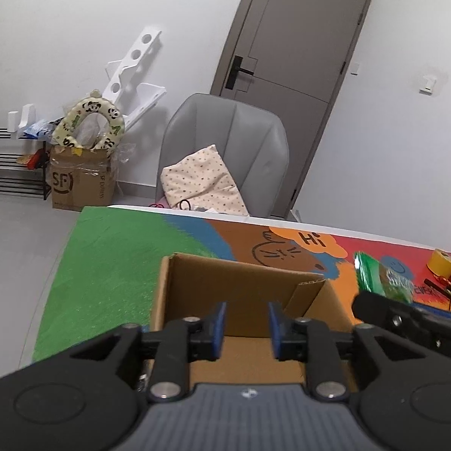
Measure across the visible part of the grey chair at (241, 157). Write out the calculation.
Real span ≈ 46.4 cm
Edges: (161, 142), (288, 166)
Span in the image = sqrt((288 - 161)^2 + (166 - 142)^2) = 129 px
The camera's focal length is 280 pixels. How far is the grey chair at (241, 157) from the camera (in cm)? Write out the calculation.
Distance from the camera = focal length * real span / span in the image = 280 * 46.4 / 129 = 100.7 cm
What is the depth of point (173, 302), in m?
0.258
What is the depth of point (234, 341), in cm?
29.1
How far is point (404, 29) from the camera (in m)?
1.149
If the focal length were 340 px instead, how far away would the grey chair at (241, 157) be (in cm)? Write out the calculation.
Distance from the camera = focal length * real span / span in the image = 340 * 46.4 / 129 = 122.3 cm
